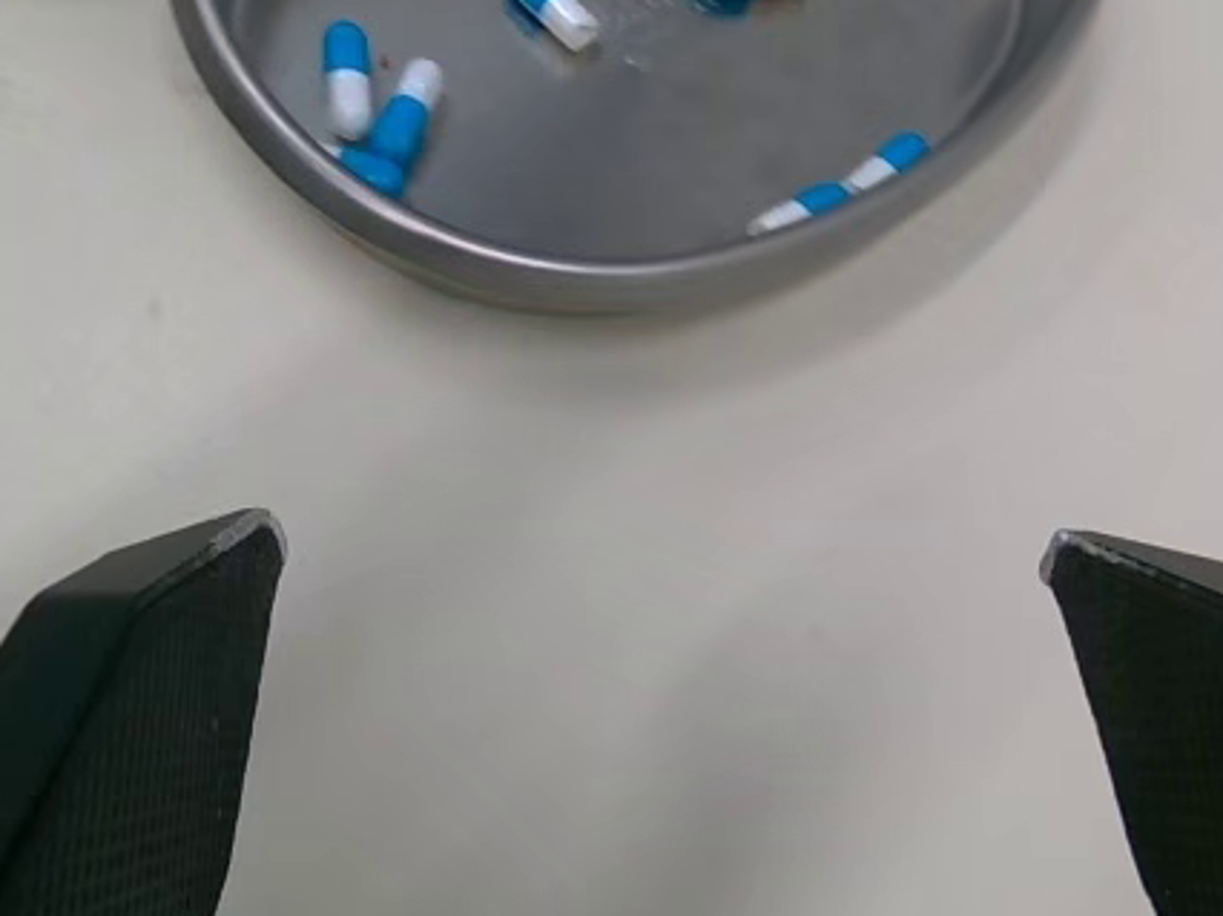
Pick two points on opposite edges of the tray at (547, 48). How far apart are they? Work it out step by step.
Physical span: about 14.3 cm
Edge pixels: (190, 48), (1066, 48)
Apparent span = 1066 - 190 = 876 px
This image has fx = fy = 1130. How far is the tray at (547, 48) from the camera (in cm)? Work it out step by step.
Depth = focal length * physical span / apparent span = 1130 * 14.3 / 876 = 18.4 cm
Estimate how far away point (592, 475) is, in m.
0.17
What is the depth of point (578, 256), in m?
0.16
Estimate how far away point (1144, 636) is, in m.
0.09
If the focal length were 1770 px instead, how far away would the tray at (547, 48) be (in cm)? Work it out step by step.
Depth = focal length * physical span / apparent span = 1770 * 14.3 / 876 = 28.9 cm
